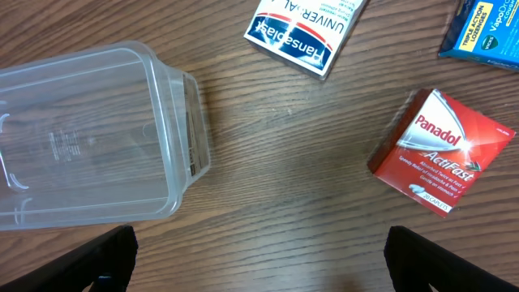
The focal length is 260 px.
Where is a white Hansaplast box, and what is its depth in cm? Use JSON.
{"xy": [304, 28], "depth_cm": 21.9}
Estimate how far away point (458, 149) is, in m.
0.212
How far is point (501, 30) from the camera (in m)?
0.196
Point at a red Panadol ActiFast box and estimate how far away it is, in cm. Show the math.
Pixel: (442, 154)
Endpoints: (411, 197), (466, 106)
Apparent size = sqrt((466 - 411)^2 + (197 - 106)^2) = 106 px
Real size: about 8.5 cm
Depth = focal length * real size / apparent size = 260 * 8.5 / 106 = 20.8 cm
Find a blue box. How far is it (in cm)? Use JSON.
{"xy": [486, 33], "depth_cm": 19.9}
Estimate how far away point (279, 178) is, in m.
0.280
